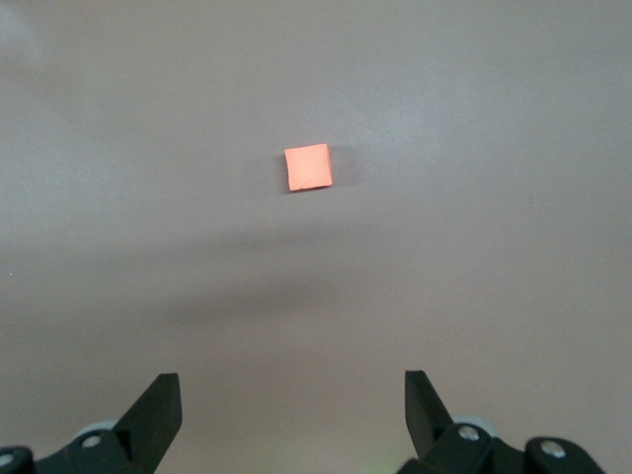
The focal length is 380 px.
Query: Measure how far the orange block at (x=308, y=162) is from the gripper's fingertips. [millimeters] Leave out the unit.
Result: 433
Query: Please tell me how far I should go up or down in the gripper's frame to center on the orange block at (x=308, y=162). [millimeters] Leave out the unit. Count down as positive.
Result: -124
